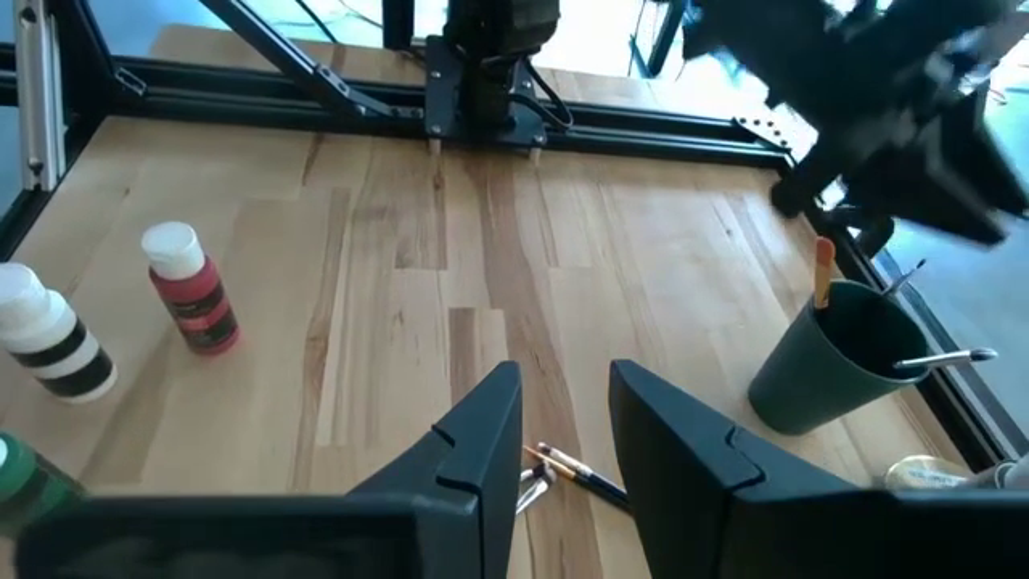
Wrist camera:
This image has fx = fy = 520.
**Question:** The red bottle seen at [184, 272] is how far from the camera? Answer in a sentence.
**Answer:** From where the picture was taken, the red bottle seen at [184, 272] is about 29.7 cm away.

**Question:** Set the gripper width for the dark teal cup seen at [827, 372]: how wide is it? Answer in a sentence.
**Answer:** In reality, the dark teal cup seen at [827, 372] is 7.7 cm wide.

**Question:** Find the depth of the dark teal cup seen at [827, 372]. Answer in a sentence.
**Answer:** From where the picture was taken, the dark teal cup seen at [827, 372] is about 33.2 cm away.

